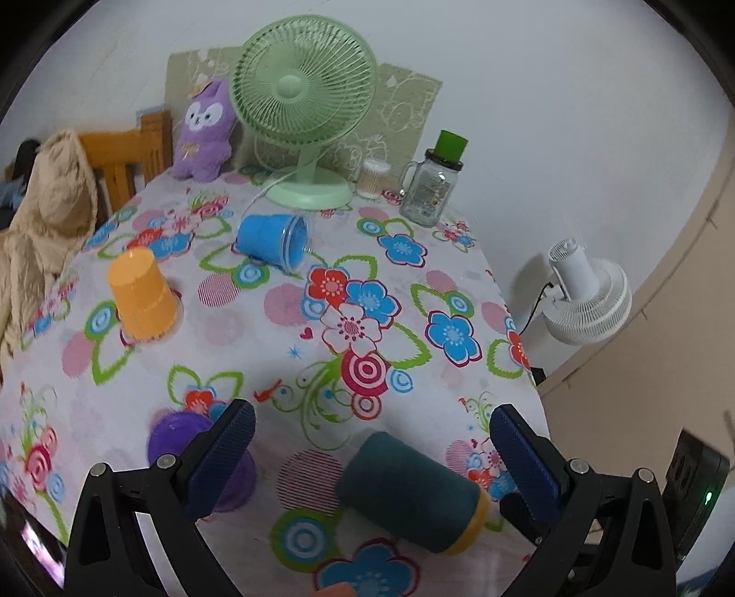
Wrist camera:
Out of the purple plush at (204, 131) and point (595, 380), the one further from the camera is point (595, 380).
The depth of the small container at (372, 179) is 51.5cm.
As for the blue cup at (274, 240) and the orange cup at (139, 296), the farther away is the blue cup.
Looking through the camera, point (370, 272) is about 38.9cm away.
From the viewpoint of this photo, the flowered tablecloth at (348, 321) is 32.3cm away.
